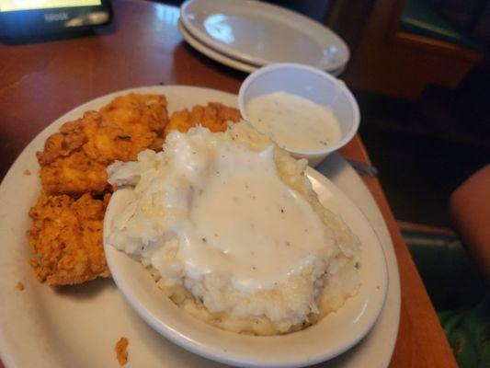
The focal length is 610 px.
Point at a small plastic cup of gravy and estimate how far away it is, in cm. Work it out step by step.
Position in the image: (300, 109)
Endpoints: (242, 84), (355, 132)
Apparent span = sqrt((355 - 242)^2 + (132 - 84)^2) = 123 px
Actual span ≈ 7.5 cm
Depth = focal length * actual span / apparent span = 610 * 7.5 / 123 = 37.2 cm
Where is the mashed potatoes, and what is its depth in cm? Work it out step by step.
Position in the image: (235, 232)
Endpoints: (118, 162), (346, 298)
Apparent span = sqrt((346 - 118)^2 + (298 - 162)^2) = 265 px
Actual span ≈ 11.6 cm
Depth = focal length * actual span / apparent span = 610 * 11.6 / 265 = 26.7 cm
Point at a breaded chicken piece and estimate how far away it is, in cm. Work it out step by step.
Position in the image: (101, 143)
Endpoints: (41, 181), (165, 101)
Apparent span = sqrt((165 - 41)^2 + (181 - 101)^2) = 148 px
Actual span ≈ 7.4 cm
Depth = focal length * actual span / apparent span = 610 * 7.4 / 148 = 30.5 cm
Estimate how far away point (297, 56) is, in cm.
46.1
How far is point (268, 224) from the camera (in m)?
0.270
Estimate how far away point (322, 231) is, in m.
0.274
